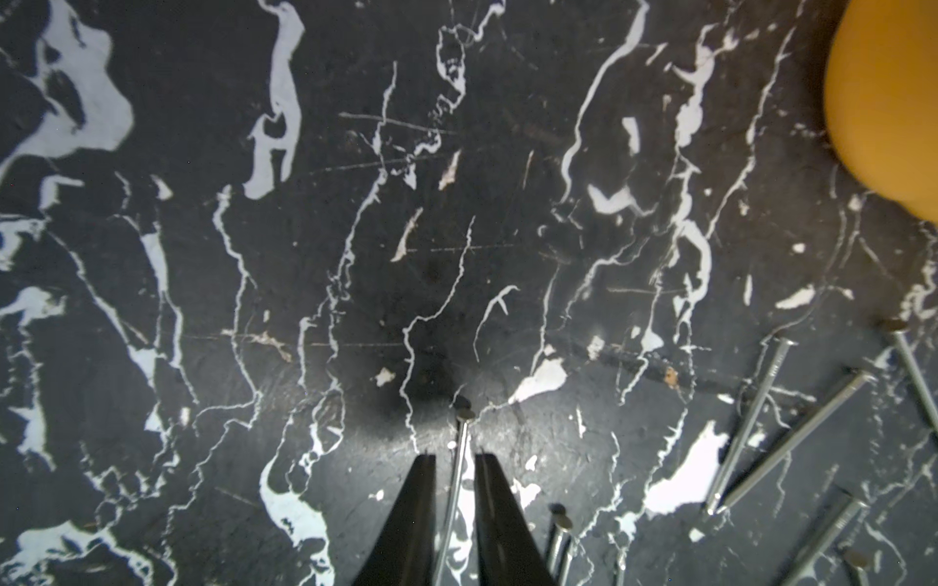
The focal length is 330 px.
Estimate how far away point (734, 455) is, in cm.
12.5
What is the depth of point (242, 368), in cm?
10.6
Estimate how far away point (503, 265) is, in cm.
10.9
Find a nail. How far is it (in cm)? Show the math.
Location: (728, 467)
Endpoints: (706, 511), (786, 338)
Size in the image = √((786 − 706)² + (511 − 338)²) = 191 px
Real size ≈ 7.0 cm
Depth = focal length × real size / size in the image = 330 × 7.0 / 191 = 12.1 cm
